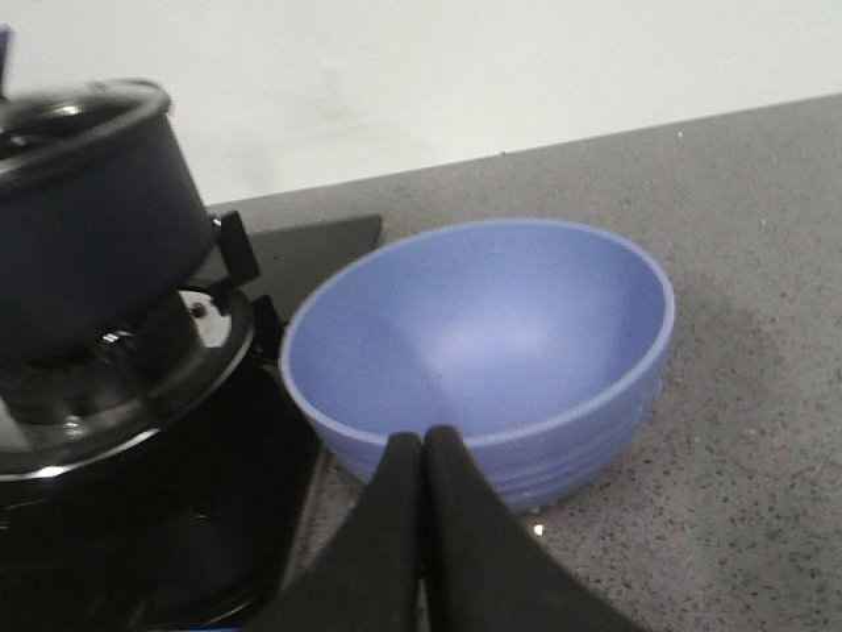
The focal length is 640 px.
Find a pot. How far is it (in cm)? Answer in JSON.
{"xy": [91, 224], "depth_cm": 28.8}
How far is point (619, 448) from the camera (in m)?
0.21
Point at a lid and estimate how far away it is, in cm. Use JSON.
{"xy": [78, 112], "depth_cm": 35.6}
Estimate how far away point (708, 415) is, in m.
0.28
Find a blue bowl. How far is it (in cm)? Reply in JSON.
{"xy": [487, 344], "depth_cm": 31.6}
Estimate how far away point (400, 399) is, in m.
0.30
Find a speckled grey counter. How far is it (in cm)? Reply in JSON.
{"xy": [737, 433], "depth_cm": 26.3}
